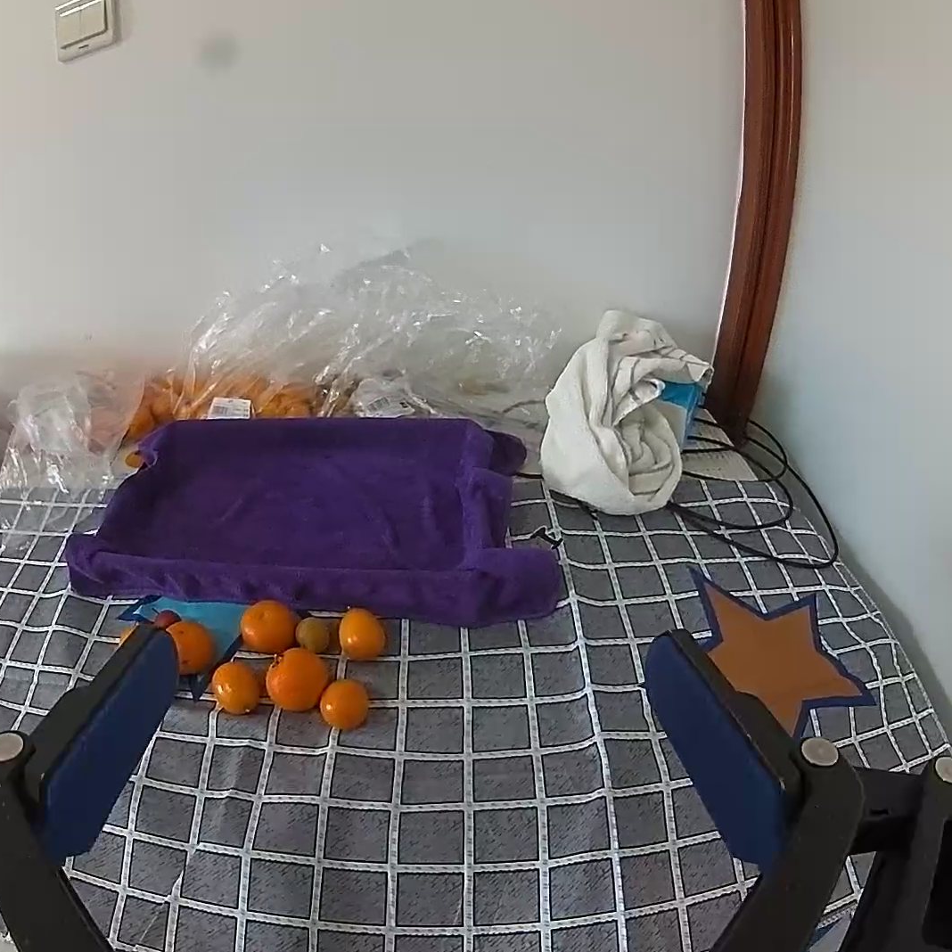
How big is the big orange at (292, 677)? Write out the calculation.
Real size ≈ 3.7 cm
Endpoints: (270, 666), (322, 693)
Size in pixels = √((322 − 270)² + (693 − 666)²) = 59 px
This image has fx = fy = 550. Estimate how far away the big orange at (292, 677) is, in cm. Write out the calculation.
Depth = focal length × real size ÷ size in pixels = 550 × 3.7 ÷ 59 = 34.5 cm
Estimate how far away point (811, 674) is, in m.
0.311
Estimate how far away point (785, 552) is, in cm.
42.0
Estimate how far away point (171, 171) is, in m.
0.532
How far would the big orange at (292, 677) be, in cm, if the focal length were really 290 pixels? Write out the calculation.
Depth = focal length × real size ÷ size in pixels = 290 × 3.7 ÷ 59 = 18.2 cm
